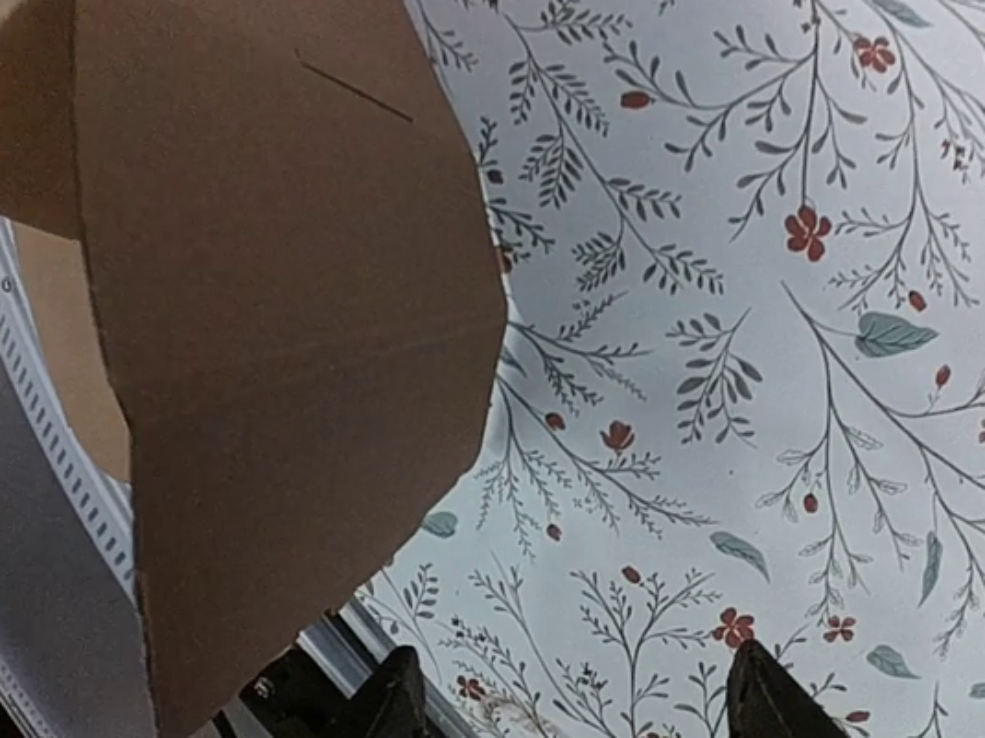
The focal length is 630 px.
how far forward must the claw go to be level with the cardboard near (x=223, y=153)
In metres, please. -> 0.03
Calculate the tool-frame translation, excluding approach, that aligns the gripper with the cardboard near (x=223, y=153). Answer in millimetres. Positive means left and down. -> [55, -79]
